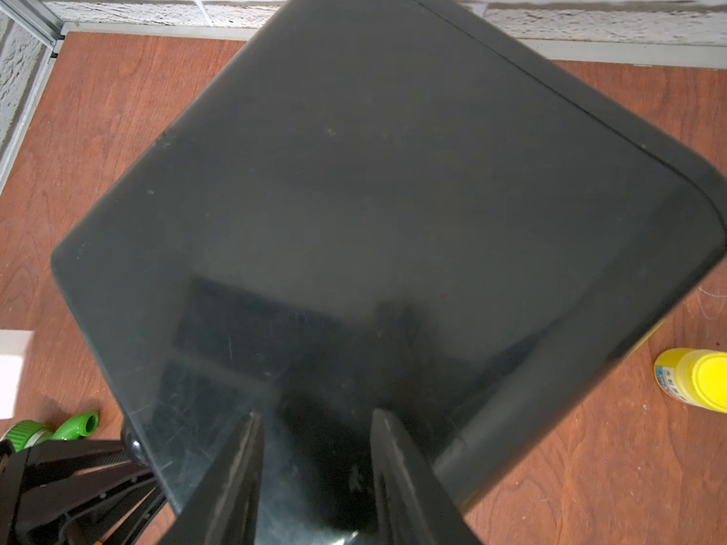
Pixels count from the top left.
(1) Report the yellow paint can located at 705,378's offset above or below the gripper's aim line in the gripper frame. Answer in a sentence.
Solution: The up/down move of the end effector in its own frame that lines it up with the yellow paint can located at 705,378 is 6.6 cm down.
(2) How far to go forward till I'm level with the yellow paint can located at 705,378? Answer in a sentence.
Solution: The approach depth from the fingertips to the yellow paint can located at 705,378 is about 8.5 cm.
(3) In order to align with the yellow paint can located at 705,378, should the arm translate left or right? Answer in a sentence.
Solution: To bring the tool in line with the yellow paint can located at 705,378, nudge it right.
